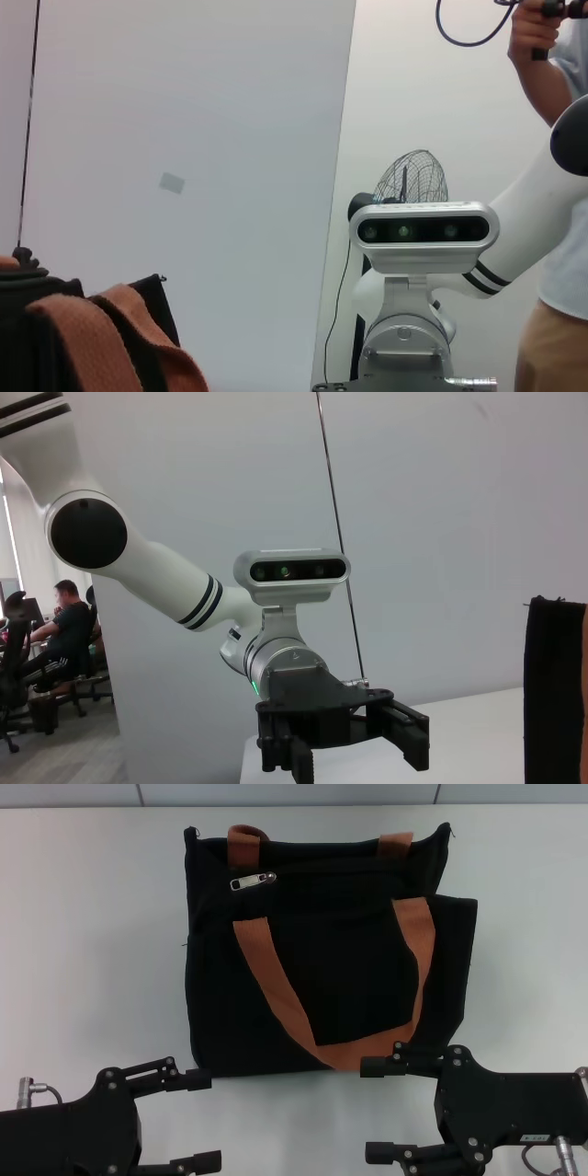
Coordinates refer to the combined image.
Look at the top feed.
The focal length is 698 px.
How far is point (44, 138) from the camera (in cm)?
93.5
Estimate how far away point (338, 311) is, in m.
2.885
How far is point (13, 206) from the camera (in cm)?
93.0
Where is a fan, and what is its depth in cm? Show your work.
Location: (409, 177)
Endpoints: (381, 177), (443, 175)
Span in the image = √((443 - 381)² + (177 - 175)²) = 62 px
Real span ≈ 23.6 cm
Distance = focal length · real span / span in the image = 698 · 23.6 / 62 = 265.7 cm
